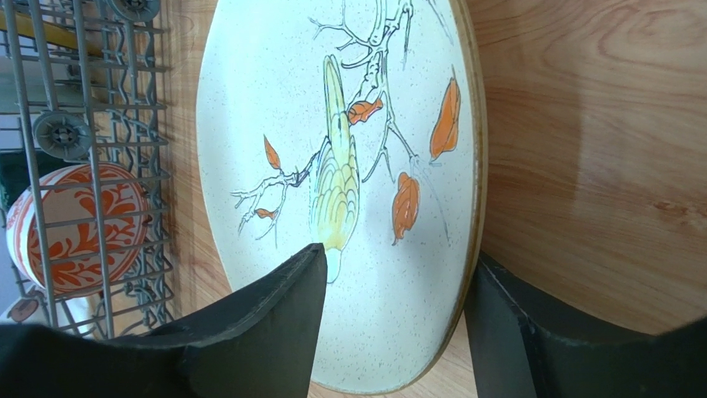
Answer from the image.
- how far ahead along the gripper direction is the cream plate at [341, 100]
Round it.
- 7 centimeters from the fingertips.
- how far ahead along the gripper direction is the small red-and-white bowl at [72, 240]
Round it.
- 9 centimeters from the fingertips.
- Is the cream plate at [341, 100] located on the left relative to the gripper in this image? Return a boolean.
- true
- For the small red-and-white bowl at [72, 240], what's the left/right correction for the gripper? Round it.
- Maybe 25 centimeters to the left.
